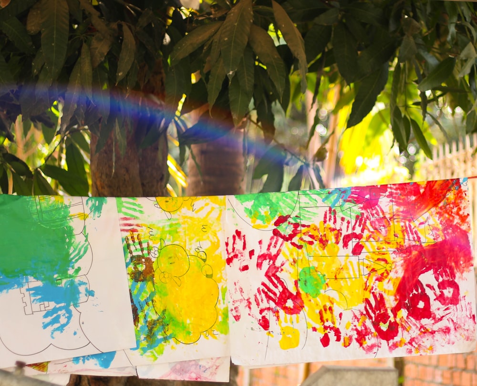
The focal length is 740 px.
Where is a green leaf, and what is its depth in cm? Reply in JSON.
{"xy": [242, 87], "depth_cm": 188.1}
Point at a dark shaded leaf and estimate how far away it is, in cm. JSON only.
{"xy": [268, 56], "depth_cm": 184.2}
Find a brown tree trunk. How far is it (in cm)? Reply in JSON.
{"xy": [217, 167], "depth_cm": 261.0}
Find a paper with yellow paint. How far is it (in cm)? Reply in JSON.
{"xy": [175, 278], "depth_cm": 206.9}
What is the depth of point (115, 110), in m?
2.098
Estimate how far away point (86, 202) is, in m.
2.032
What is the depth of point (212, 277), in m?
2.085
